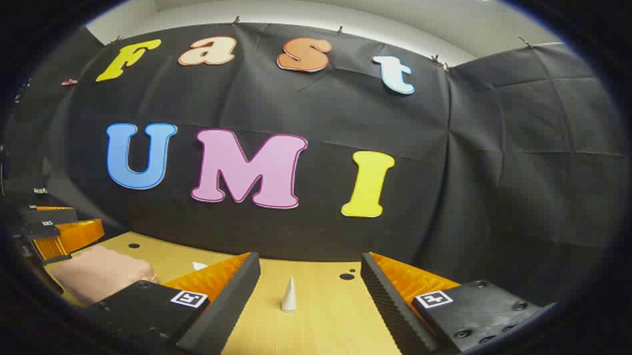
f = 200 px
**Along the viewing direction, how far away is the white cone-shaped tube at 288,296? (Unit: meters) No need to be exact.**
About 0.40 meters from the camera.

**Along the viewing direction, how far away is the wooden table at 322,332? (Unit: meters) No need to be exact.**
About 0.34 meters from the camera.

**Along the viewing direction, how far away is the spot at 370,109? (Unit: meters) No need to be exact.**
About 0.68 meters from the camera.

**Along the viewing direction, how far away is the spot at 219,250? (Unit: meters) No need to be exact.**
About 0.68 meters from the camera.

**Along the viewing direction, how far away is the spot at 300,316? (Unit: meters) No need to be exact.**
About 0.41 meters from the camera.

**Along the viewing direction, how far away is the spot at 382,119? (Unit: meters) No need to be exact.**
About 0.70 meters from the camera.

